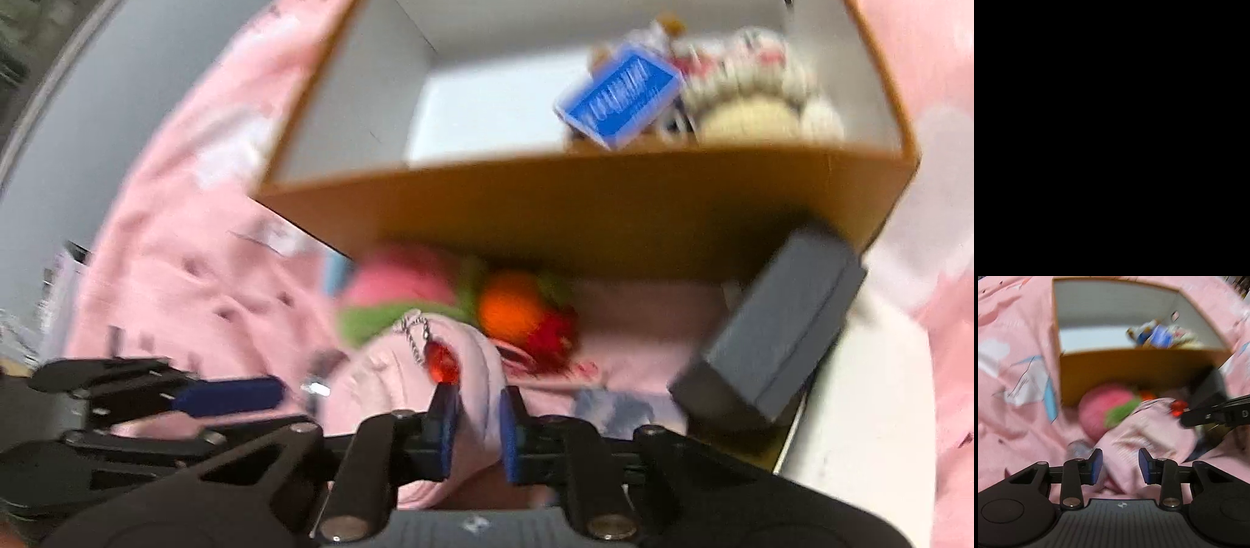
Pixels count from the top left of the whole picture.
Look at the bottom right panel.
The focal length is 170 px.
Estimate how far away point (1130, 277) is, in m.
0.475
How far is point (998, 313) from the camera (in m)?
0.265
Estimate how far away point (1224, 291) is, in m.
0.733
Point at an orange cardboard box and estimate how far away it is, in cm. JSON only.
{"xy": [1135, 369], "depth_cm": 21.6}
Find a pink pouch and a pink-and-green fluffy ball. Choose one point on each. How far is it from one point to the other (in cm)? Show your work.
Pink pouch: at (1144, 433), depth ≈ 18.5 cm
Pink-and-green fluffy ball: at (1105, 408), depth ≈ 20.7 cm
Difference in the image plane ≈ 5.3 cm
Depth difference = 20.7 − 18.5 = 2.2 cm
Straight-line distance = √(difference in the image plane² + depth difference²) = √(5.3² + 2.2²) = 5.7 cm
